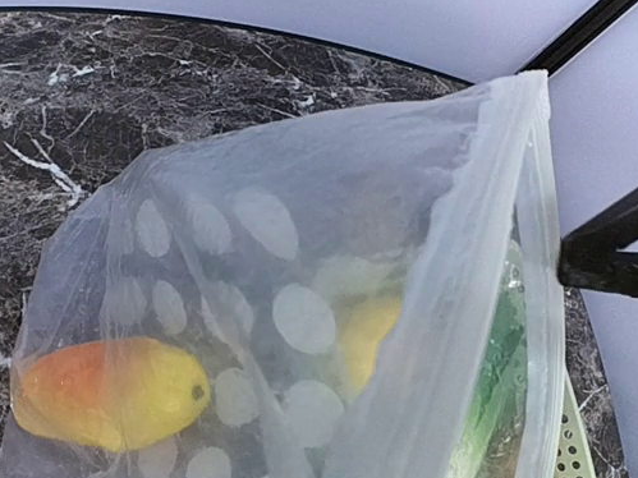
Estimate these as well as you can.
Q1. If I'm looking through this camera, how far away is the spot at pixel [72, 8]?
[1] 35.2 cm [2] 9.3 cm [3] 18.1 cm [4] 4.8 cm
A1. 1

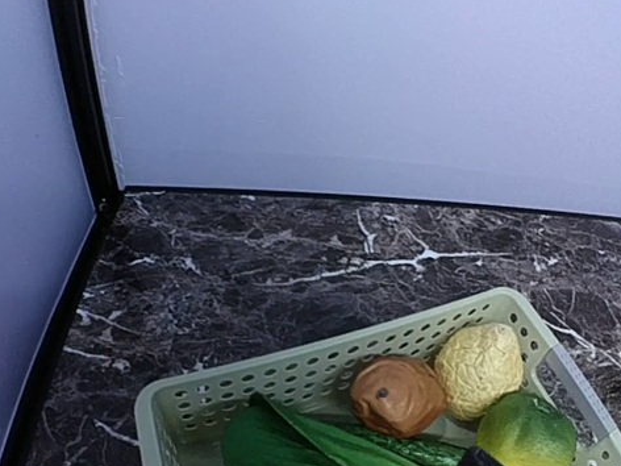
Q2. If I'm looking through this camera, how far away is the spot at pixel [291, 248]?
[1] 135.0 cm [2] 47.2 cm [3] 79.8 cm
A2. 2

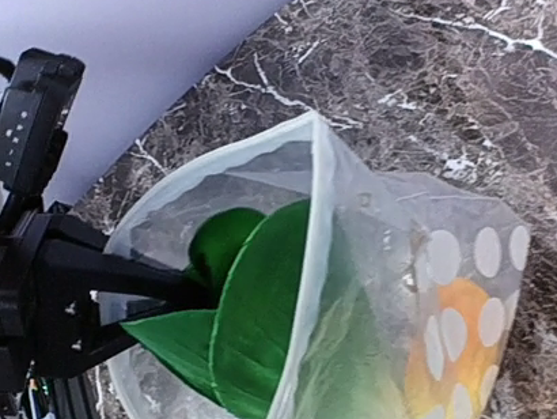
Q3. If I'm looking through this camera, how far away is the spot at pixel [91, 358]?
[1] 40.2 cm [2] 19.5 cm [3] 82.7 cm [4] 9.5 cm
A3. 2

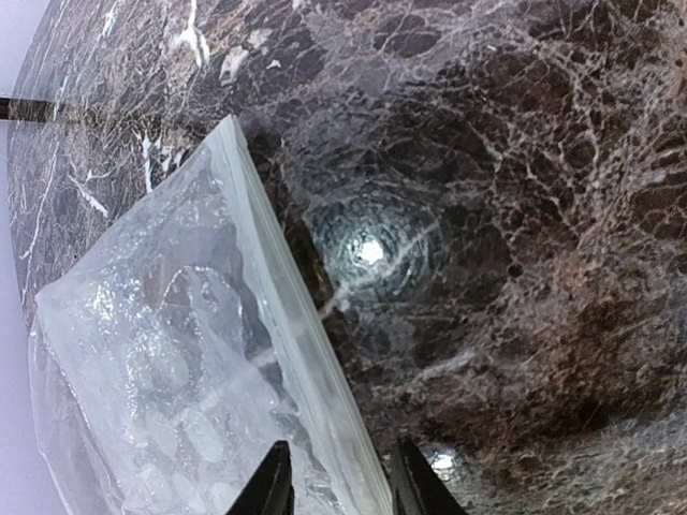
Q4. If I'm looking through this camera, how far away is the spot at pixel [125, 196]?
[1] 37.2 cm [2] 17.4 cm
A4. 2

